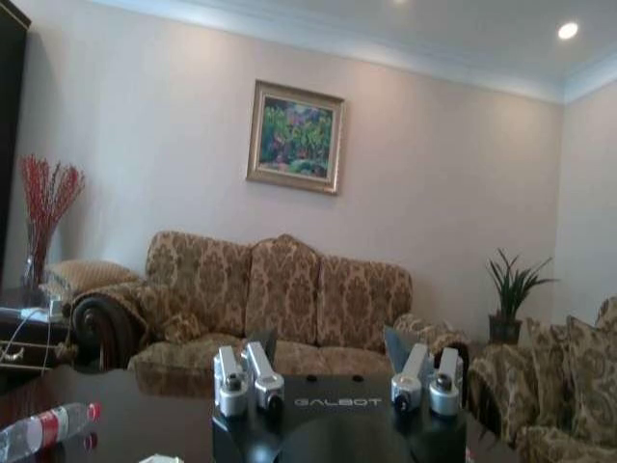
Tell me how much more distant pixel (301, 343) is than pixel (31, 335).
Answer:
roughly 0.6 meters
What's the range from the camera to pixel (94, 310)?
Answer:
roughly 1.7 meters
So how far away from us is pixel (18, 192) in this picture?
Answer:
roughly 2.5 meters
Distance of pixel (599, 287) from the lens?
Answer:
roughly 2.6 meters
